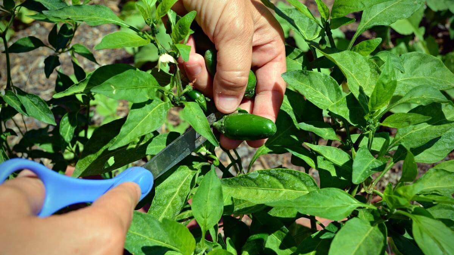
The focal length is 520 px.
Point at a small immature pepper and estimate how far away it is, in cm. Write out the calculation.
Position in the image: (245, 126)
Opposite edges: (213, 124), (275, 129)
Span in pixels = sqrt((275 - 213)**2 + (129 - 124)**2) = 62 px
Real span ~ 4.0 cm
Distance = focal length * real span / span in pixels = 520 * 4.0 / 62 = 33.5 cm
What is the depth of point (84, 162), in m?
0.342
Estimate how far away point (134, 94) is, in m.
0.295
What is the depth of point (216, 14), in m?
0.355
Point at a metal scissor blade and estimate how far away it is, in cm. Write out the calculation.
Position in the image: (176, 150)
Opposite edges: (151, 171), (215, 119)
Span in pixels = sqrt((215 - 151)**2 + (171 - 119)**2) = 82 px
Real span ~ 5.2 cm
Distance = focal length * real span / span in pixels = 520 * 5.2 / 82 = 33.0 cm
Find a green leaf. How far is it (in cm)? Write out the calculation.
Position in the image: (324, 203)
Opposite edges: (266, 203), (373, 207)
Span in pixels = sqrt((373 - 266)**2 + (207 - 203)**2) = 107 px
Real span ~ 5.8 cm
Distance = focal length * real span / span in pixels = 520 * 5.8 / 107 = 28.2 cm
